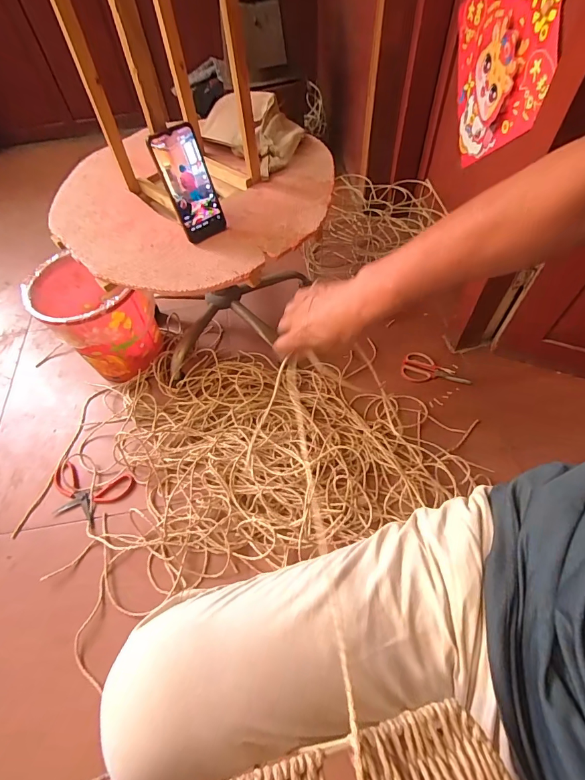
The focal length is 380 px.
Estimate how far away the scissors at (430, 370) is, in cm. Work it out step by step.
Edge pixels: (403, 376), (469, 380)
Physical size parallel to the image plane ≈ 17.0 cm
Size in pixels = √((469 − 403)² + (380 − 376)²) = 66 px
Distance = focal length × physical size ÷ size in pixels = 380 × 17.0 ÷ 66 = 97.9 cm
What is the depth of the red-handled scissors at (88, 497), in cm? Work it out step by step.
Edge pixels: (53, 476), (131, 492)
Physical size parallel to the image plane ≈ 17.4 cm
Size in pixels = √((131 − 53)² + (492 − 476)²) = 80 px
Distance = focal length × physical size ÷ size in pixels = 380 × 17.4 ÷ 80 = 82.6 cm
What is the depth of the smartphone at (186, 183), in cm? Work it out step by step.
Edge pixels: (165, 129), (211, 237)
Physical size parallel to the image plane ≈ 19.1 cm
Size in pixels = √((211 − 165)² + (237 − 129)²) = 117 px
Distance = focal length × physical size ÷ size in pixels = 380 × 19.1 ÷ 117 = 62.0 cm
